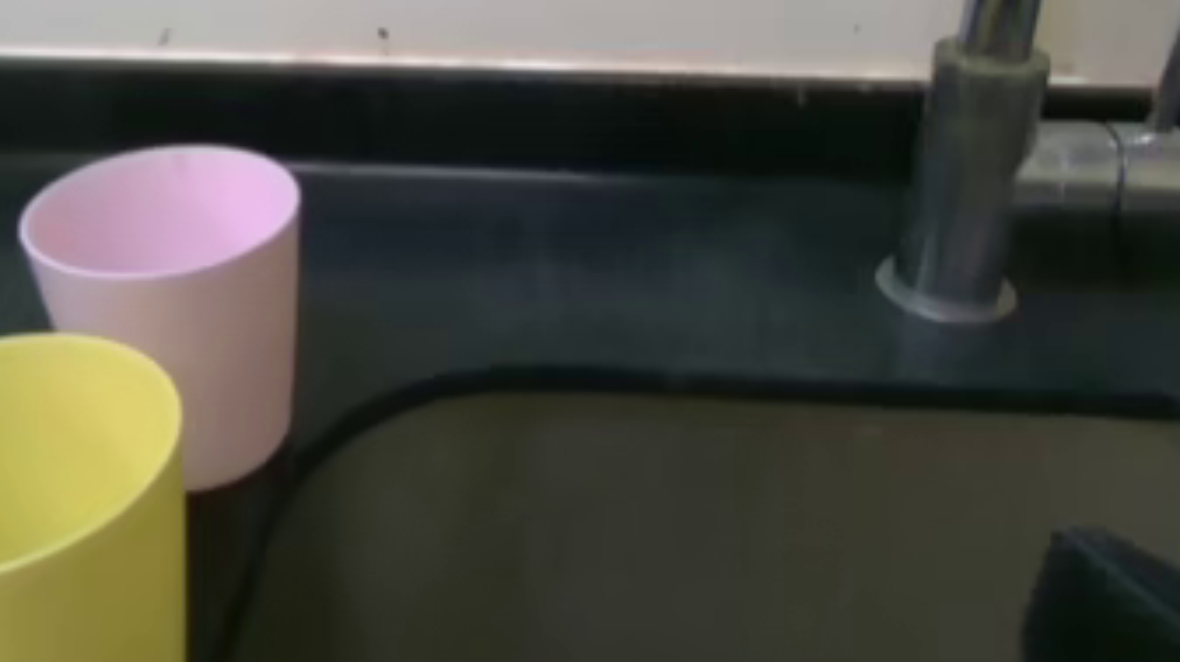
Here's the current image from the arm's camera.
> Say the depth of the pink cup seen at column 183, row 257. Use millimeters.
347 millimetres
